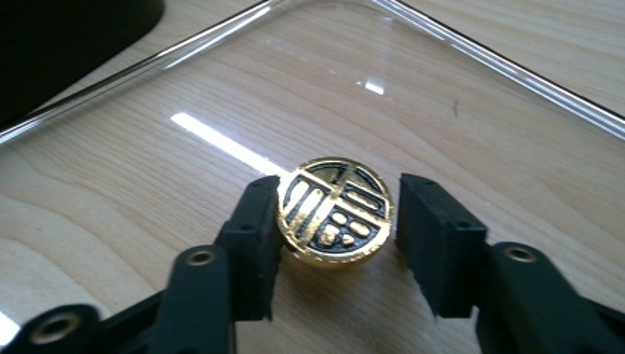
What distance separates the round gold-and-black wrapped coin at (335, 211) from the camera? Use inches. Round it. Return JSON. Answer: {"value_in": 4}
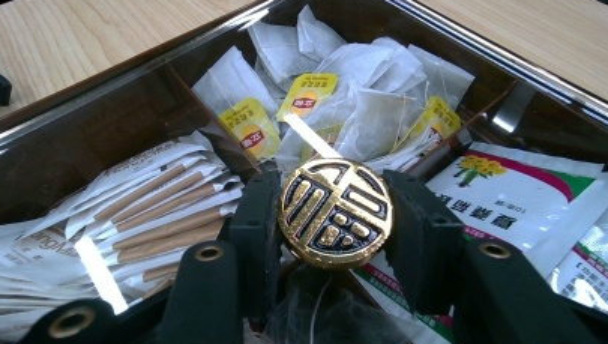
What distance separates the spot at (353, 113) from the camera? Use inches. Round it. Return JSON. Answer: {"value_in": 6}
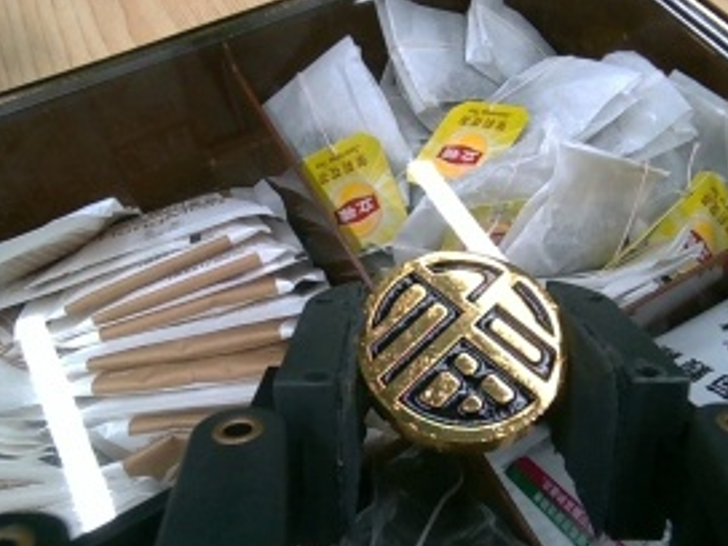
What distance separates the round gold knob at (459, 349) from the camera? Use inches. Round it. Return JSON. Answer: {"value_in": 3}
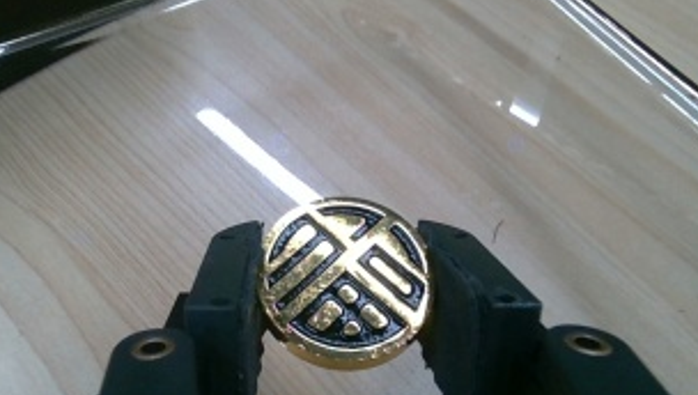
What distance separates the round gold-and-black knob at (345, 283) from the camera? Use inches. Round it. Return JSON. Answer: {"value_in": 3}
